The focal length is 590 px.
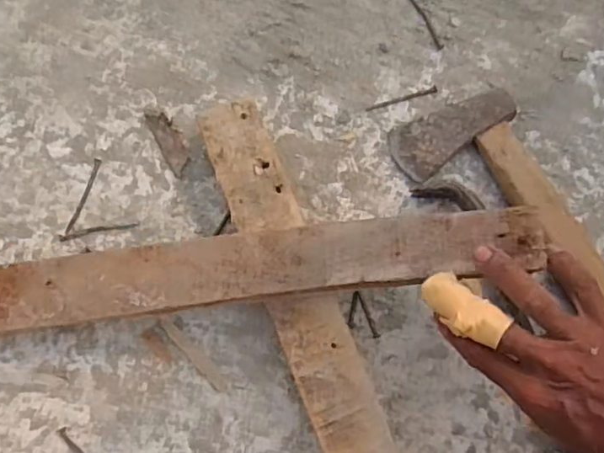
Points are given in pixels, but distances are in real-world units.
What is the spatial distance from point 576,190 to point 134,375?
431 millimetres

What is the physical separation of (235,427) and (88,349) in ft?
0.466

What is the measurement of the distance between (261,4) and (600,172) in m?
0.367

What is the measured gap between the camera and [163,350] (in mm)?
510

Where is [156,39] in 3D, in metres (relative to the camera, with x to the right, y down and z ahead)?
(-0.144, -0.185, 0.589)

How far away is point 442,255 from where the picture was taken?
0.435 m

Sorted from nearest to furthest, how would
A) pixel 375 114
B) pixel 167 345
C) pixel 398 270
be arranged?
1. pixel 398 270
2. pixel 167 345
3. pixel 375 114

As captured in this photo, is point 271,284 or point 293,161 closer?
point 271,284

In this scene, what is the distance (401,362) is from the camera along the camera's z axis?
511mm

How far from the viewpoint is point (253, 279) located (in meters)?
0.454

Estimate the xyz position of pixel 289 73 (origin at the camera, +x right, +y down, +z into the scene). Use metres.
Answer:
(-0.012, -0.148, 0.576)

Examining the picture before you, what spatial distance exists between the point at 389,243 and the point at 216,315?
6.75 inches

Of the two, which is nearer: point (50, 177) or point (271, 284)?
point (271, 284)

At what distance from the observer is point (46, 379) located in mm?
504

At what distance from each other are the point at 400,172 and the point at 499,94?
0.377ft

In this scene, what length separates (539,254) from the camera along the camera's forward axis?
42.2cm

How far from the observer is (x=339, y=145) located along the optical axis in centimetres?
55.8

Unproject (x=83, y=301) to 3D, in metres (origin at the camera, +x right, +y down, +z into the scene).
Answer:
(-0.173, 0.060, 0.474)

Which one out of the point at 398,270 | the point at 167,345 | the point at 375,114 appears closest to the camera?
the point at 398,270

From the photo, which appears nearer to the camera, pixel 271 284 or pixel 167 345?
pixel 271 284

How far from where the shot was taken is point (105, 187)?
1.803ft

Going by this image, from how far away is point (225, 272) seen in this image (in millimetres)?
460

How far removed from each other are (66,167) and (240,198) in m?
0.176
